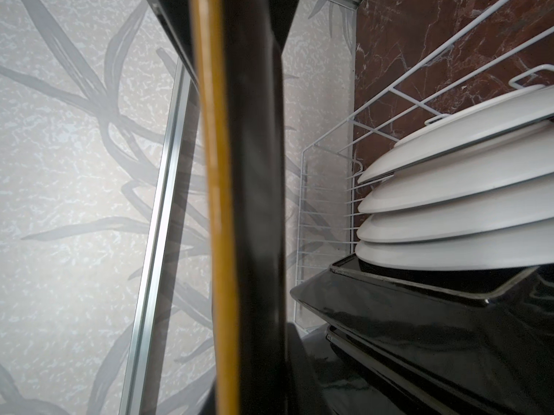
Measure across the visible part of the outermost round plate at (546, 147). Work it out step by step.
Real size ≈ 2.8 cm
Edge pixels: (482, 143), (495, 188)
Size in pixels = √((495 − 482)² + (188 − 143)²) = 47 px
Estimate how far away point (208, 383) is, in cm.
45.1
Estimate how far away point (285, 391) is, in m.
0.06
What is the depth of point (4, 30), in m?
0.43
